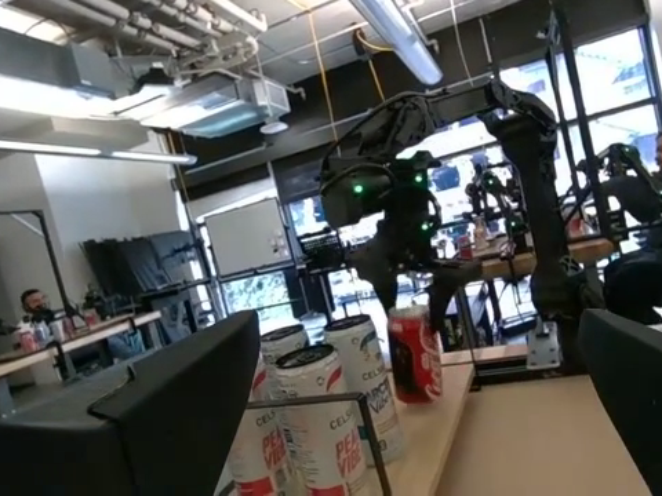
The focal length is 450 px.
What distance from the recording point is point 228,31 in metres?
3.90

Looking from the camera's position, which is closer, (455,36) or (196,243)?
(455,36)

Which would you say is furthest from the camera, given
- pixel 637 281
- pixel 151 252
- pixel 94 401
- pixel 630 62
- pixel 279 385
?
pixel 151 252

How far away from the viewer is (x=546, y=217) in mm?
619

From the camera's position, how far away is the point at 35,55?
3498mm

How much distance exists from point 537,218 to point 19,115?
15.792 ft

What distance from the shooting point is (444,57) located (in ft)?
14.65

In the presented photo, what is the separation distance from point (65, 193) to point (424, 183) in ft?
15.83

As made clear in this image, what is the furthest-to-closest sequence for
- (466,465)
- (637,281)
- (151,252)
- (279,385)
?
(151,252) → (637,281) → (466,465) → (279,385)

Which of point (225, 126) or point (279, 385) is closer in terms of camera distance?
point (279, 385)

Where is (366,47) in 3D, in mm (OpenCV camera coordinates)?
(373, -2088, 4638)

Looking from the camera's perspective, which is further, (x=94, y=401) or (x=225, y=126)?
(x=225, y=126)

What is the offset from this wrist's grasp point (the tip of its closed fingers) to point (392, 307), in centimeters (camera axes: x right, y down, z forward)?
(5.9, 5.8, 47.2)

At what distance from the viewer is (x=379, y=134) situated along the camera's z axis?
53.2cm

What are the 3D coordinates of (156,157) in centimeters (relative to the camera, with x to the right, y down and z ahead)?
(-193.3, -101.0, 521.7)

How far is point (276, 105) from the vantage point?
499.9 centimetres

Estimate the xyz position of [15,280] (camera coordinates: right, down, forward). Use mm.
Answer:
(-2748, 286, 4192)

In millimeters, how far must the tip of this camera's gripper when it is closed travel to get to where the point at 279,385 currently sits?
305

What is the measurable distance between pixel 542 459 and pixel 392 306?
0.25 metres

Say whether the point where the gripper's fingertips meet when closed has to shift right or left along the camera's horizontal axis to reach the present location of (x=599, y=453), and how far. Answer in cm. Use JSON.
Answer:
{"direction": "right", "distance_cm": 27.4}

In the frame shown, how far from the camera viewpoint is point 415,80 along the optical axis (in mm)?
4665

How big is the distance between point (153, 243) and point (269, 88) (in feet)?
6.90

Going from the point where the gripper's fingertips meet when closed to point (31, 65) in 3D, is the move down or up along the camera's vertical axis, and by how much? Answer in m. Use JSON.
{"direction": "up", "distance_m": 1.340}

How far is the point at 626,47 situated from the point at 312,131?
10.552ft

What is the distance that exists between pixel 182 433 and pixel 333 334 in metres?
0.36

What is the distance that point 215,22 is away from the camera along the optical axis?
146.89 inches

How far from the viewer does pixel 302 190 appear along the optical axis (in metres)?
5.20
